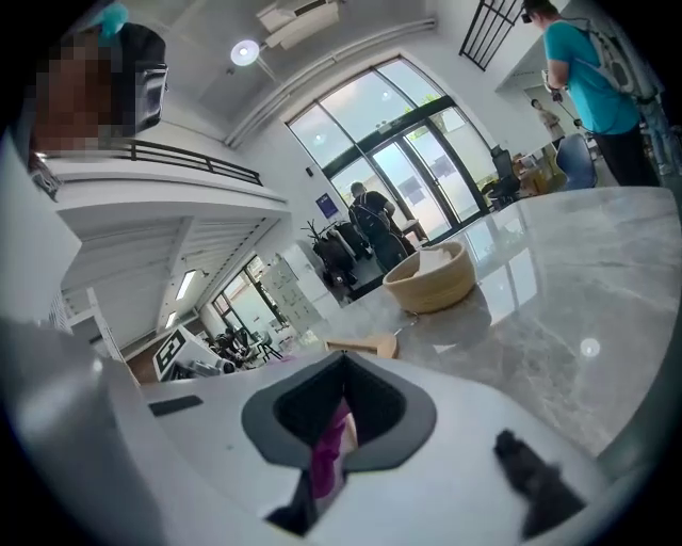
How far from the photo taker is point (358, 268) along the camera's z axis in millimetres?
3193

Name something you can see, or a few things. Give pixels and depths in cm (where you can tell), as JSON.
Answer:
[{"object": "purple cloth", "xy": [331, 458]}, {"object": "woven basket", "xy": [432, 279], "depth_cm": 28.4}]

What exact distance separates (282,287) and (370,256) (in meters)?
1.97

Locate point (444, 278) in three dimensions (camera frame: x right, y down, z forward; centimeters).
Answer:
(18.8, 1.3, 27.4)

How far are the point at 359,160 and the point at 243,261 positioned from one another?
389.3 centimetres

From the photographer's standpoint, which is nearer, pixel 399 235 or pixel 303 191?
pixel 399 235

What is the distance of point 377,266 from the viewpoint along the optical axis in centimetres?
313.3

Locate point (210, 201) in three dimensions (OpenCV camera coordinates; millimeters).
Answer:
(-1693, -896, 1585)

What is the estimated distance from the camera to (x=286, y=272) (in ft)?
10.69

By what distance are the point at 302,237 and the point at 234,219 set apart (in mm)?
1416

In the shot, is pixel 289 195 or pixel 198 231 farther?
pixel 289 195

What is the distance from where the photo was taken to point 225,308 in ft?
15.13

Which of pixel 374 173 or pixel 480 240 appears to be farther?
pixel 374 173

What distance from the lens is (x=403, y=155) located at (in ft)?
9.44

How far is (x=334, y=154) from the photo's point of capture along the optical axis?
3.11 m

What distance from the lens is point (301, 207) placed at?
326.6cm

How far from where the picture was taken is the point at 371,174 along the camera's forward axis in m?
3.12

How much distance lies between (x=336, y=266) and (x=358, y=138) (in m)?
2.90
